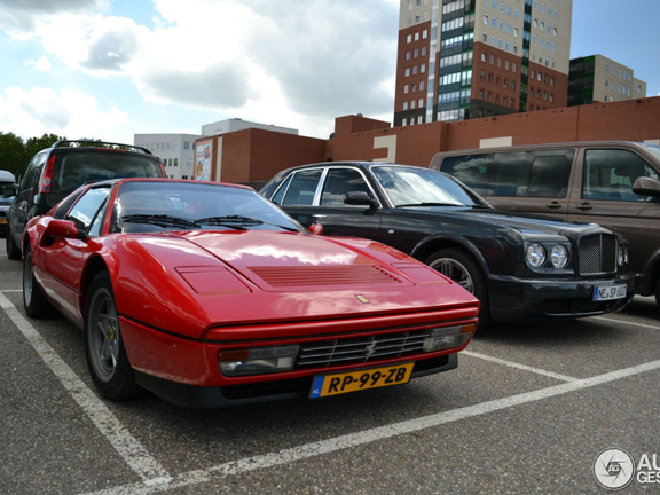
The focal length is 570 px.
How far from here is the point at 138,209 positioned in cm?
336

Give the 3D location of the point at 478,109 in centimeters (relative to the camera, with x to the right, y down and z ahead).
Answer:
(1821, -1695, 6970)

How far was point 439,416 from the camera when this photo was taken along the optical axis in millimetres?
2826

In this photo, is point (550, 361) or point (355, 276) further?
point (550, 361)

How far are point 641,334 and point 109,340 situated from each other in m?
4.60

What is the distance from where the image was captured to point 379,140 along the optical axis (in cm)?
4164

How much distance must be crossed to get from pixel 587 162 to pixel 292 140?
4327cm

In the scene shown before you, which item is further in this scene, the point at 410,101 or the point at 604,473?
the point at 410,101

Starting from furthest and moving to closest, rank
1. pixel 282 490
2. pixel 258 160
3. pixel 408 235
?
1. pixel 258 160
2. pixel 408 235
3. pixel 282 490

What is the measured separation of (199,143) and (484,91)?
116 ft

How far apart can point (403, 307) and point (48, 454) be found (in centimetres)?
158

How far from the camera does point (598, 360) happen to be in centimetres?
412

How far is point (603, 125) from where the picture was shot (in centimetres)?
2790

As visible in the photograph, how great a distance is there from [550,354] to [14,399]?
3.53 meters

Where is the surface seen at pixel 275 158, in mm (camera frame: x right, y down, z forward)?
(-4625, -7544, 48169)

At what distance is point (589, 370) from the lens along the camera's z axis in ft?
12.5

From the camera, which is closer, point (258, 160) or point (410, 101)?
point (258, 160)

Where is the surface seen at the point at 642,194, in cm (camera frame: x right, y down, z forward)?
(325, -55, 591)

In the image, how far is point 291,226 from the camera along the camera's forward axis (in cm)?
373

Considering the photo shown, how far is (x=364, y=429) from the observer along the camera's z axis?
2.62m

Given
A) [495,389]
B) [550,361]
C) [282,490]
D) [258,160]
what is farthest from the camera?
[258,160]

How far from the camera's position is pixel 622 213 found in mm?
6114

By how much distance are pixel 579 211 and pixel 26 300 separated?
18.8 ft
